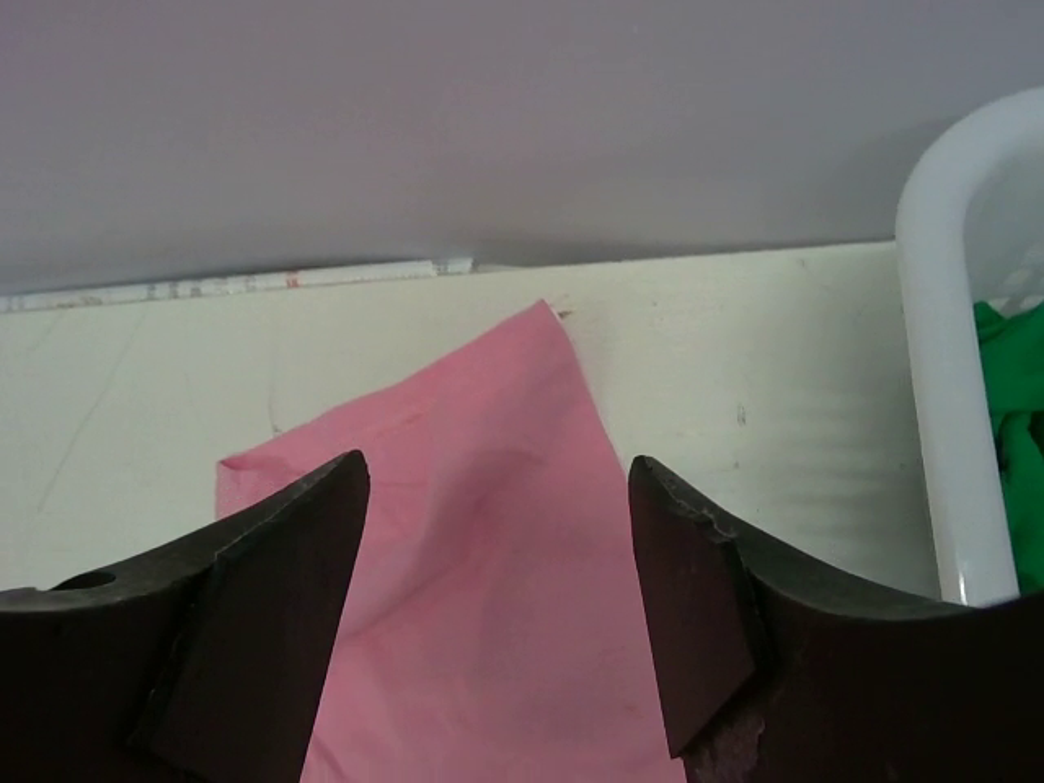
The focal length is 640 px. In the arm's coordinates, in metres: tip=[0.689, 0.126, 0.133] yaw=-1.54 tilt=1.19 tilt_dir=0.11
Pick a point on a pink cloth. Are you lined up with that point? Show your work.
Pink cloth: at (491, 661)
Where the gripper would land if lowered straight down: (558, 522)
Error right in the image ~ -0.027 m
Error up in the image ~ -0.051 m
Image right, in the arm's axes = (cos(yaw), sin(yaw)) = (cos(-1.54), sin(-1.54)) = (0.031, -1.000)
Image up, in the arm's axes = (-sin(yaw), cos(yaw)) = (1.000, 0.031)
Move = error right * image right + error up * image up = -0.027 * (0.031, -1.000) + (-0.051) * (1.000, 0.031) = (-0.052, 0.025) m
Goal = tip + move = (0.689, 0.126) + (-0.052, 0.025) = (0.637, 0.151) m
Distance to move = sqrt((-0.052)**2 + 0.025**2) = 0.058 m
Lined up (within 0.02 m)? 0.058 >= 0.02, so no
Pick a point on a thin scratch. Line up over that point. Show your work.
Thin scratch: at (136, 330)
Where the gripper would land if lowered straight down: (558, 522)
Error right in the image ~ -0.202 m
Error up in the image ~ 0.091 m
Image right, in the arm's axes = (cos(yaw), sin(yaw)) = (cos(-1.54), sin(-1.54)) = (0.031, -1.000)
Image up, in the arm's axes = (-sin(yaw), cos(yaw)) = (1.000, 0.031)
Move = error right * image right + error up * image up = -0.202 * (0.031, -1.000) + 0.091 * (1.000, 0.031) = (0.085, 0.205) m
Goal = tip + move = (0.689, 0.126) + (0.085, 0.205) = (0.774, 0.331) m
Distance to move = sqrt(0.085**2 + 0.205**2) = 0.222 m
Lined up to begin with (within 0.02 m)? 0.222 >= 0.02, so no
